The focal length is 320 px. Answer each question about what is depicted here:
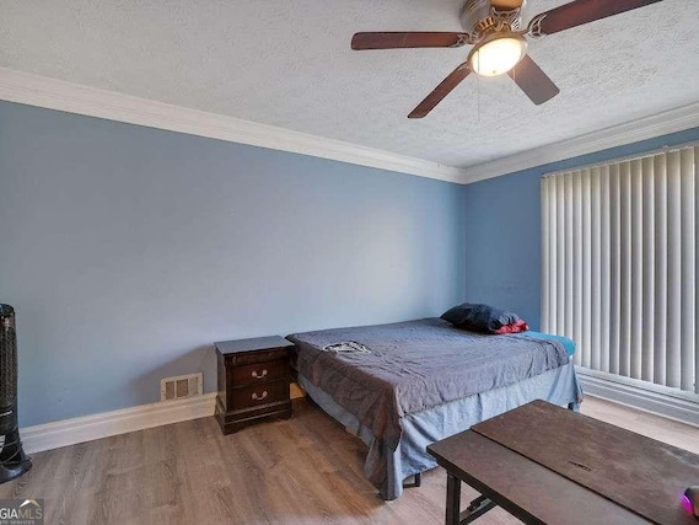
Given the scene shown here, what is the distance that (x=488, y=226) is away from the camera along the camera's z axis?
3958mm

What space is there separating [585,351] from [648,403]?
574 mm

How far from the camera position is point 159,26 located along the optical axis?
65.3 inches

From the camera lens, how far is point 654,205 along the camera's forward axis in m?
2.58

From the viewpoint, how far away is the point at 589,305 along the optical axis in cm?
299

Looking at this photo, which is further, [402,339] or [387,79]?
[402,339]

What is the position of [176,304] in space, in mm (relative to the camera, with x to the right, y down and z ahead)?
(-1339, 325, 2553)

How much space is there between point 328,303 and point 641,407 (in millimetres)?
2845

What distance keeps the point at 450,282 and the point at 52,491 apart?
3.83 metres

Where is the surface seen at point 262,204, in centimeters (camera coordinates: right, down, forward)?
(-77, -51, 289)

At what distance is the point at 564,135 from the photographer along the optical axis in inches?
117

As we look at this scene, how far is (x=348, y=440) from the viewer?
7.37 ft

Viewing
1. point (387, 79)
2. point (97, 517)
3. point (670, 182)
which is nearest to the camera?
point (97, 517)

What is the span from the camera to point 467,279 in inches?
167

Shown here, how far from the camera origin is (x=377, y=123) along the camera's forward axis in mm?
2745

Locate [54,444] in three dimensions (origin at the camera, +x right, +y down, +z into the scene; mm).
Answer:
(-1918, 1186, 2169)

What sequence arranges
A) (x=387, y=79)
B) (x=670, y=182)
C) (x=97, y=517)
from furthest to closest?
(x=670, y=182), (x=387, y=79), (x=97, y=517)

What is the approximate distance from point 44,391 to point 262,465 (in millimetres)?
1527

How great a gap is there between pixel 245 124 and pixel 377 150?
134 centimetres

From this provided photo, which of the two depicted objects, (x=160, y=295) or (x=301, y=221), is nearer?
(x=160, y=295)

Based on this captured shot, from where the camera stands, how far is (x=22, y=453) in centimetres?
194

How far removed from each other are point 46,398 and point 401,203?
339 centimetres

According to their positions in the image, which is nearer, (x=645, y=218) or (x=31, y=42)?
(x=31, y=42)
